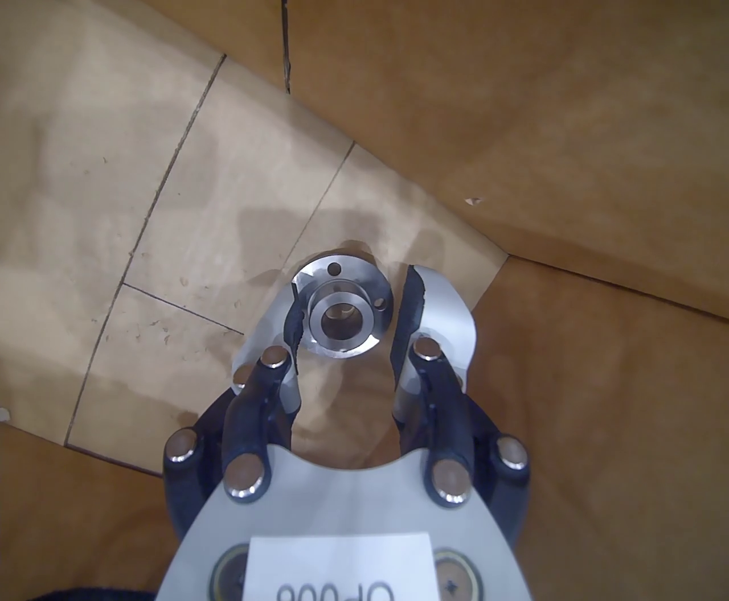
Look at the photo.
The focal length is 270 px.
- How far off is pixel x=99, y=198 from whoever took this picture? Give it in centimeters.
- 11 cm
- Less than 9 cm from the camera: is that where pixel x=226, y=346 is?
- No
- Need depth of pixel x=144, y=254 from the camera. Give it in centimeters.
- 13 cm
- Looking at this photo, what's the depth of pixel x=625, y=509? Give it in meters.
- 0.07 m
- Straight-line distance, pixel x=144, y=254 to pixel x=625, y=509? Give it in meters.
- 0.20 m
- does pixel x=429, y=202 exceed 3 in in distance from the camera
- Yes
